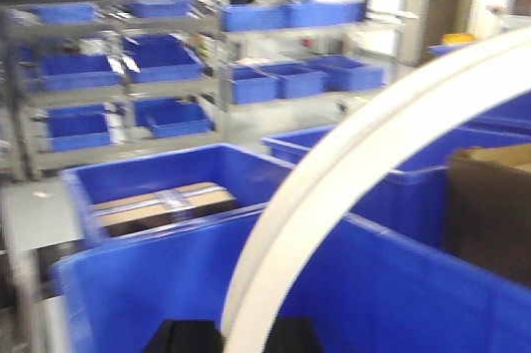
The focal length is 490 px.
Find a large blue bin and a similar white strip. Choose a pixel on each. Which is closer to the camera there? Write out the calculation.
Large blue bin: pixel (442, 347), depth ≈ 46.4 cm
Similar white strip: pixel (469, 81), depth ≈ 10.2 cm
Compare the depths: 10.2 < 46.4
Closer to the camera: similar white strip
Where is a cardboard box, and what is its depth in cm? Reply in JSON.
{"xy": [150, 210], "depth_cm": 91.5}
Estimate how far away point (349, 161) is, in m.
0.103
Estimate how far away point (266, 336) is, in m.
0.100
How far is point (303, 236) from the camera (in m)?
0.104
